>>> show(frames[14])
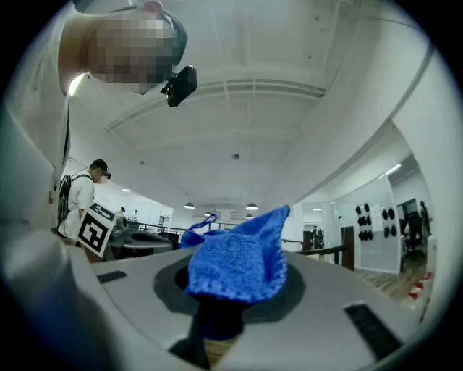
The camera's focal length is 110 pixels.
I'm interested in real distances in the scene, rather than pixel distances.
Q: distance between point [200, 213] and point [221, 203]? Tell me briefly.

About 1.7 m apart.

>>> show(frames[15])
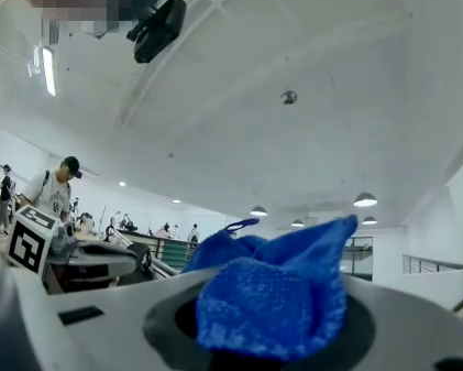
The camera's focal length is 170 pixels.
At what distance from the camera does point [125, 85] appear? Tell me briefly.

Roughly 2.5 m from the viewpoint.

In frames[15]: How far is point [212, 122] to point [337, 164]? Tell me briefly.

3.0 m or so.

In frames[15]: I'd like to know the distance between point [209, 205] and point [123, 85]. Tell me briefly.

Straight line: 3.9 m.

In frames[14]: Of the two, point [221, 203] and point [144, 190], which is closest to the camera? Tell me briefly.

I'd say point [144, 190].

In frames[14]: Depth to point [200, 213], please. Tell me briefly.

The depth is 7.2 m.

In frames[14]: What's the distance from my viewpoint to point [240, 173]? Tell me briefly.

About 4.2 m from the camera.

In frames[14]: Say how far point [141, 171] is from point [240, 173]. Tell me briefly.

Estimated: 3.7 m.

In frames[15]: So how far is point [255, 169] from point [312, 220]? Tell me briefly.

It comes to 3.4 m.

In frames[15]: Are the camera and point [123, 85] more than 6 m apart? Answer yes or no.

No

